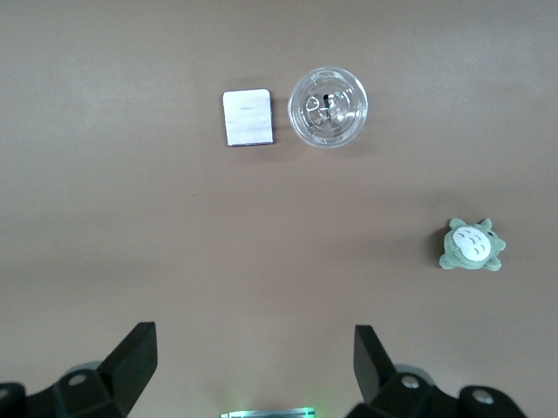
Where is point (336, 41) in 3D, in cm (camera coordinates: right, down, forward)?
(8.7, -26.8, 53.2)

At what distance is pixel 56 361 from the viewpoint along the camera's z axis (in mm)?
658

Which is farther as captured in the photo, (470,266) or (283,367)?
(283,367)

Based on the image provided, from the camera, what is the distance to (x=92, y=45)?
524 mm

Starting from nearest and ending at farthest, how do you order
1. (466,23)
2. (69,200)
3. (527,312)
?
1. (466,23)
2. (69,200)
3. (527,312)

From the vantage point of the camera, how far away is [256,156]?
0.57 meters

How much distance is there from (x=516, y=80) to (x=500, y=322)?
45.4 cm

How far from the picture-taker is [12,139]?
55.5 cm

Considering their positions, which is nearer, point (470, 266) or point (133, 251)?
point (470, 266)

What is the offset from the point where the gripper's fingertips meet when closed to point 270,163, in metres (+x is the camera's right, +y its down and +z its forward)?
(-0.007, -0.140, 0.413)

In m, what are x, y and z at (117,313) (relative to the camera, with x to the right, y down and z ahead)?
(-0.311, 0.197, 0.636)

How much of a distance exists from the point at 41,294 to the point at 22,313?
0.06 m

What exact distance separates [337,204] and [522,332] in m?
0.47

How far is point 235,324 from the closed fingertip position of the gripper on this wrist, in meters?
0.52

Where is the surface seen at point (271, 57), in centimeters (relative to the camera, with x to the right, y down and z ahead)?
(-1.5, -24.4, 53.6)

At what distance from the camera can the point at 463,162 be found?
0.58 meters

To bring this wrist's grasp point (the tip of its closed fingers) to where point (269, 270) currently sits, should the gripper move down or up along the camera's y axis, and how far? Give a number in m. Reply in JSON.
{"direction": "down", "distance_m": 0.051}

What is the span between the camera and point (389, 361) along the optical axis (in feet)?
0.38

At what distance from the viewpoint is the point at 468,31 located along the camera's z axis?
534mm

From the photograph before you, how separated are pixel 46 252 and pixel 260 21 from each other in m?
0.54

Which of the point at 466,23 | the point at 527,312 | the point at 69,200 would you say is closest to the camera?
the point at 466,23

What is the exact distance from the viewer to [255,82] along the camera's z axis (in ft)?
1.79

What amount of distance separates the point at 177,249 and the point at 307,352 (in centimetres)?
32.4

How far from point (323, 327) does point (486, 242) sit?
327 mm

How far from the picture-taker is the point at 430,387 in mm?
102

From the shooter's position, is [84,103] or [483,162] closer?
[84,103]

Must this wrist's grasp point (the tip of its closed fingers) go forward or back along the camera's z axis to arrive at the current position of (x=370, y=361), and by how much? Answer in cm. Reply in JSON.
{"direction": "back", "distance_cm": 4.4}
